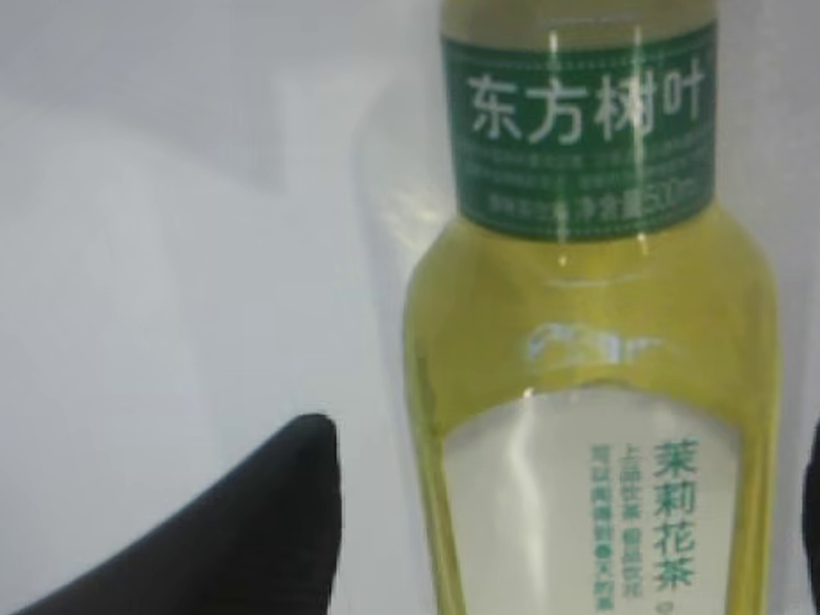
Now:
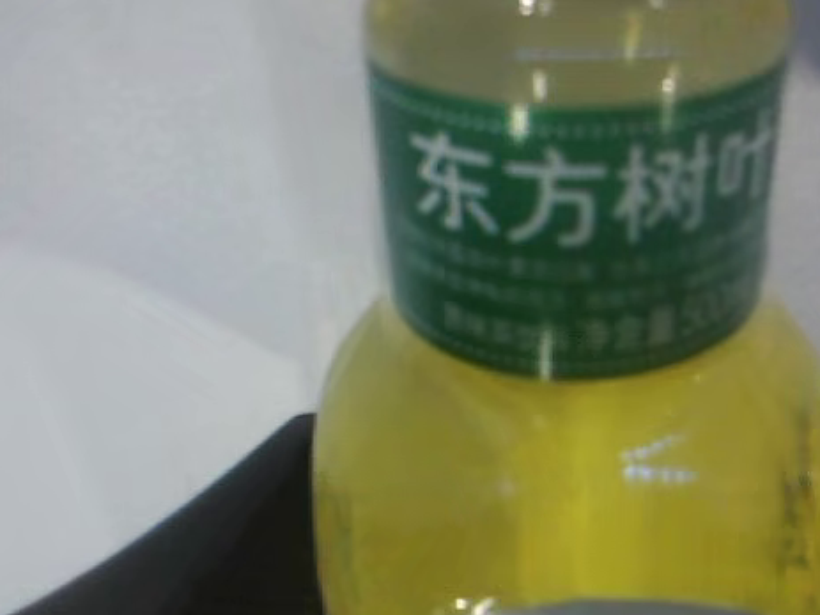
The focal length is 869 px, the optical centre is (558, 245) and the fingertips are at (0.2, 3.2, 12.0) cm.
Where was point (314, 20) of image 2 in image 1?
[403, 24]
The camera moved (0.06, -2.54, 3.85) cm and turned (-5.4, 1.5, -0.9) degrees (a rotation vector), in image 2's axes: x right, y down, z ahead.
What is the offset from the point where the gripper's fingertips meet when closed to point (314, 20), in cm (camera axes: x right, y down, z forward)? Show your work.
Same point in image 1: (403, 24)
Lens distortion: small
With the camera's turn undone = (403, 24) rotated by (5.4, -1.5, 0.9) degrees = (379, -70)
Parallax in y = -70 - 20 = -90 px
Pixels from centre = -70 - 245 = -315 px
Depth = (focal length * move down - pixels from centre * move ahead) / parallax = (869 * (-2.54) - (-315) * 3.85) / (-90) = (-2207.26 - (-1212.75)) / (-90) = -994.51 / (-90) = 11.1 cm
Right of the camera = (x - centre x) * depth / focal length = (314 - 558) * 11.1 / 869 = -3.1 cm
Down from the camera = (y - centre y) * depth / focal length = (20 - 245) * 11.1 / 869 = -2.9 cm
From the fingertips = (right, down, depth) - fingertips = (-3.1, -2.9, 11.1) - (0.2, 3.2, 12.0) = (-3.3, -6.1, -0.9) cm
Would the fingertips close on that exact spot? no
